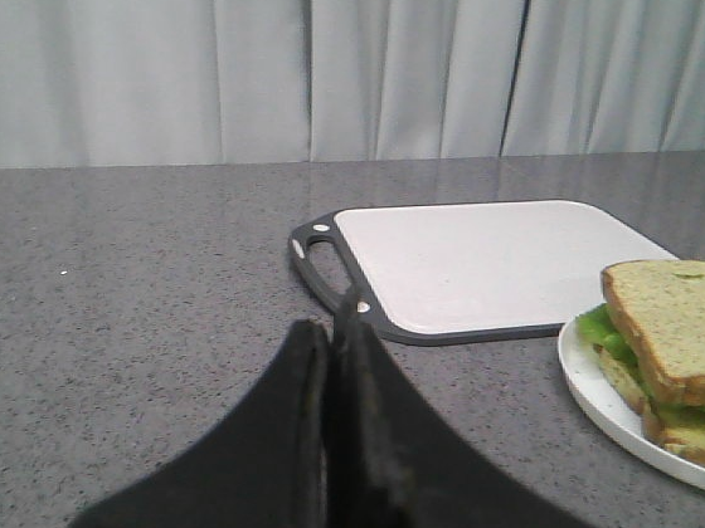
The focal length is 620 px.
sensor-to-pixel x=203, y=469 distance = 0.069 metres
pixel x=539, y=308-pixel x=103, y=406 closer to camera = Pixel x=103, y=406
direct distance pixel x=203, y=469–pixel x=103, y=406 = 0.339 metres
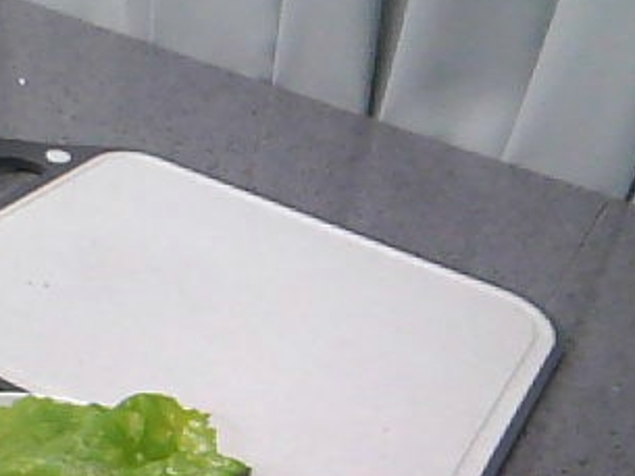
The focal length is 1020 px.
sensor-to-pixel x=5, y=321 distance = 0.486 metres
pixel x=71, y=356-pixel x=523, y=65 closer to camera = Pixel x=71, y=356
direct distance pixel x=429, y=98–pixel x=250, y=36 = 0.149 metres
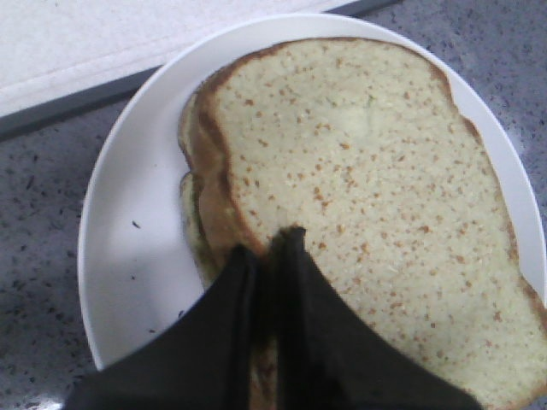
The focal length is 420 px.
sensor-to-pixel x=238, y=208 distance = 0.123 metres
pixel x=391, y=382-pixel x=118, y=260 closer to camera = Pixel x=391, y=382
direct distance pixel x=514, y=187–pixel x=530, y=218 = 0.015 metres
